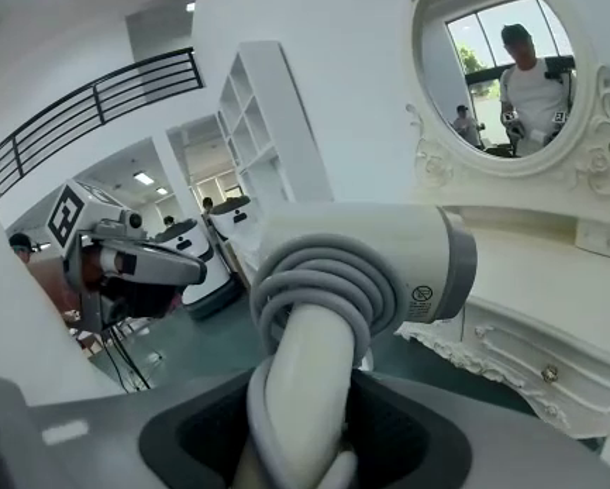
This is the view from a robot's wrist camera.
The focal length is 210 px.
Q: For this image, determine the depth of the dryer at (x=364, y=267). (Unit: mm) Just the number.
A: 96
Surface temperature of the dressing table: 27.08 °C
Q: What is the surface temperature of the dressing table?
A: 27.08 °C
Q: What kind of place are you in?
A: A bright indoor room with white furniture
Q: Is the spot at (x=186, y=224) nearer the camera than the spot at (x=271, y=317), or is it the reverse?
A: spot at (x=271, y=317)
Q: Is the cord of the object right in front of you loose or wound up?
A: Wound around the handle
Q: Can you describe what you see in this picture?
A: A cream hair dryer with a grey cord wrapped around it is close to the camera, with an ornate white dressing table and mirror on the right, and a gripper device, white shelves and a black railing on the left.
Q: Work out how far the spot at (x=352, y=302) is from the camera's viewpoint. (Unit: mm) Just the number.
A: 93
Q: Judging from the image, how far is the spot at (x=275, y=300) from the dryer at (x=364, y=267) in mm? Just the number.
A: 44
